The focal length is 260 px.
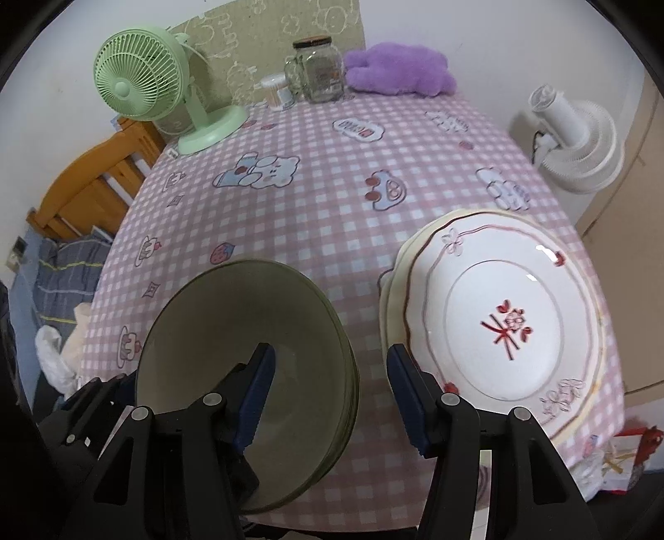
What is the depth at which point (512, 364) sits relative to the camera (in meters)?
0.146

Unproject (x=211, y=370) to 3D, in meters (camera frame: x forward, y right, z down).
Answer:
(0.138, -0.072, 0.052)

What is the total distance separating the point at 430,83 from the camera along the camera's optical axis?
0.355 m

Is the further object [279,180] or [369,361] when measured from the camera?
[279,180]

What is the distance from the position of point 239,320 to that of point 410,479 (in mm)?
169

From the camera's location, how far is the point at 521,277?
0.562ft

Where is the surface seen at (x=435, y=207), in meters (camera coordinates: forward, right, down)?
(0.250, 0.113, -0.083)

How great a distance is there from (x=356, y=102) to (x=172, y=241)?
396 mm

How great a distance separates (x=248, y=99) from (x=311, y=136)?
291 mm

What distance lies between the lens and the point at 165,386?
120 mm

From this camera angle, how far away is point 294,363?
0.130 meters

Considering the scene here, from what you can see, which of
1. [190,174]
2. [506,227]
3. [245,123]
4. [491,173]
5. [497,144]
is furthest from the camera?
[245,123]

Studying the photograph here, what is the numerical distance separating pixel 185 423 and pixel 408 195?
0.279 meters

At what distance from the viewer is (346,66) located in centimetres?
37.9

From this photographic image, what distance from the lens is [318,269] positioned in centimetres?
23.7

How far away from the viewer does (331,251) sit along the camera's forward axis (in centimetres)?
24.4

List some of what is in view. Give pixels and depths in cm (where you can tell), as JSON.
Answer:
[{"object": "white fan", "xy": [577, 141]}, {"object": "pink checked cloth", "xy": [324, 208], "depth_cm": 27.2}]

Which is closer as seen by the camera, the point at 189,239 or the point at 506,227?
the point at 506,227
